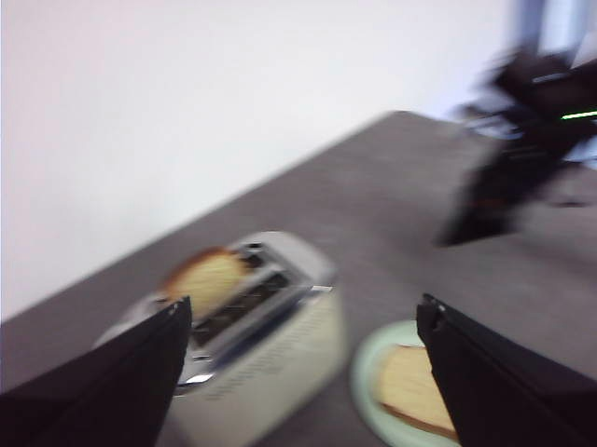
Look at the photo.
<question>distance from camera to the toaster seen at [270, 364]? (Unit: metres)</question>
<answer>That's 0.487 m.</answer>
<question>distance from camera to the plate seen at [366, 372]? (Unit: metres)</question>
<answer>That's 0.592 m.</answer>
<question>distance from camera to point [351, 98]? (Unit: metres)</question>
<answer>That's 1.119 m.</answer>
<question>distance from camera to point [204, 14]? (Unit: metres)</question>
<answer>That's 0.782 m.</answer>
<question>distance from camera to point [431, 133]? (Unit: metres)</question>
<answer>That's 1.095 m.</answer>
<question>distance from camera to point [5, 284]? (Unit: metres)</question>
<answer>That's 0.752 m.</answer>
